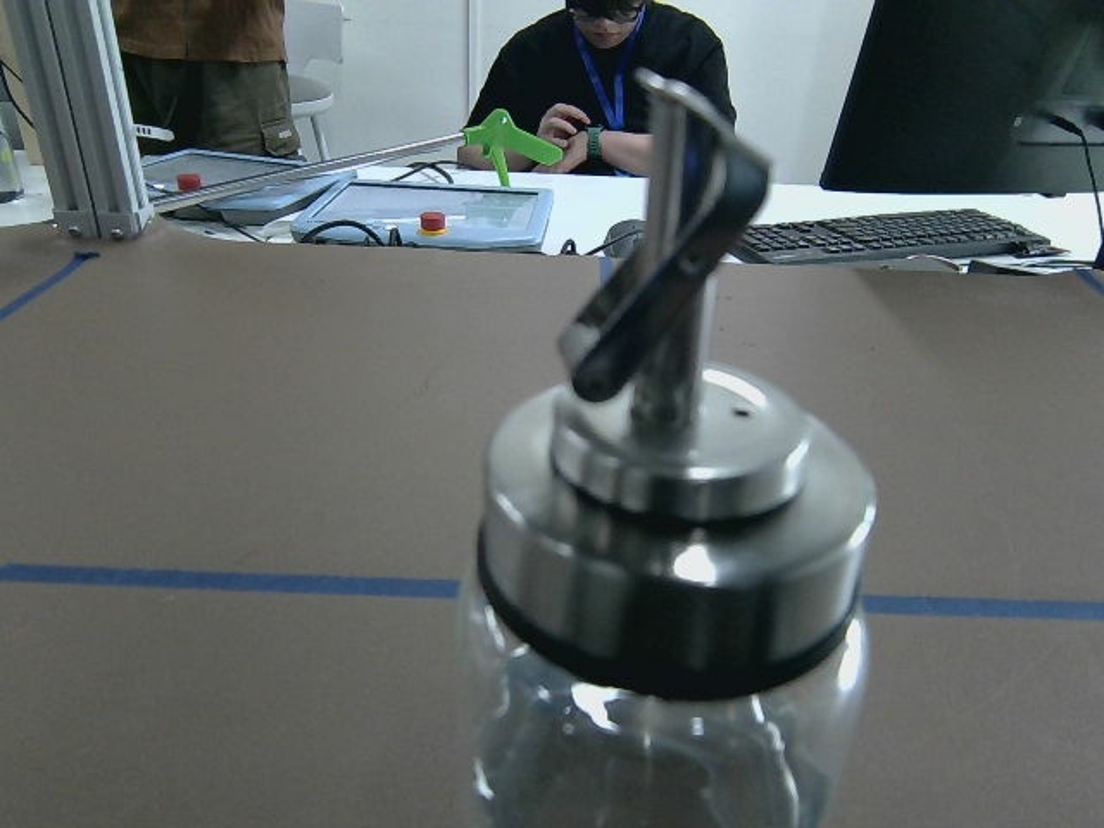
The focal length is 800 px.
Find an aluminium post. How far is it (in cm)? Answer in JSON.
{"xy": [78, 112], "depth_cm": 57.7}
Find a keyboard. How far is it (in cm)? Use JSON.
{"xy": [896, 233], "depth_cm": 103.8}
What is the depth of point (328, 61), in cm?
219.2
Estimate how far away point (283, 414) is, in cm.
42.6
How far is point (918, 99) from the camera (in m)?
0.70
